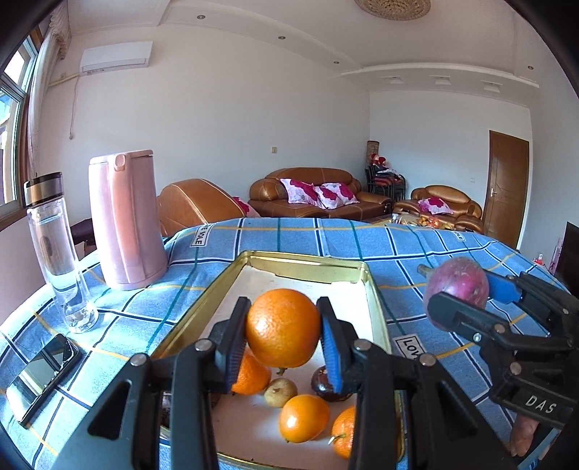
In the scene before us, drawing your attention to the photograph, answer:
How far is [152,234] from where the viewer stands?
1.085 ft

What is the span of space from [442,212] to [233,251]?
11.074 ft

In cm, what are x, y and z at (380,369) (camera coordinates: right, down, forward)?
(3.3, 4.2, 6.2)

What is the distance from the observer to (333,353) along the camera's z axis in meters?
0.08

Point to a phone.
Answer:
(41, 372)

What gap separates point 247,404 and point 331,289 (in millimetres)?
216

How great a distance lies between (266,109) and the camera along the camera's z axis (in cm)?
248.1

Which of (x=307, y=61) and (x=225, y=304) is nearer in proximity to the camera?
(x=225, y=304)

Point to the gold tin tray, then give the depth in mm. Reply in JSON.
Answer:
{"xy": [375, 300], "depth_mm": 234}

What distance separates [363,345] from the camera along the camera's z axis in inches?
2.96

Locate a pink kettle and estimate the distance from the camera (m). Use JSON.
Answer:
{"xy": [124, 220], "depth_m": 0.232}

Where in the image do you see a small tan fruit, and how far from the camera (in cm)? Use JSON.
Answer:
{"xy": [279, 390], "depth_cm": 14.6}

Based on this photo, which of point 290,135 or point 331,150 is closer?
point 290,135

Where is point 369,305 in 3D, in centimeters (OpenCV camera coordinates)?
(11.1, 7.5, 26.3)

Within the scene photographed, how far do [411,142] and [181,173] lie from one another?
156.38 inches

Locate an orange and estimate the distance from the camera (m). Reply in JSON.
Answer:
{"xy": [282, 327], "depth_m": 0.089}

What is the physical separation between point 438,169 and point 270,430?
173.82 inches

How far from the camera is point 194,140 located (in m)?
2.07

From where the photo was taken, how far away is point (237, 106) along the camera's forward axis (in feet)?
7.34

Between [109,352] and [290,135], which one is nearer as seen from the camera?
[109,352]

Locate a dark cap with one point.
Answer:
(45, 189)

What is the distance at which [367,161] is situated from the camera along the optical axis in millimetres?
4114

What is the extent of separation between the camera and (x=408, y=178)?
3620 millimetres
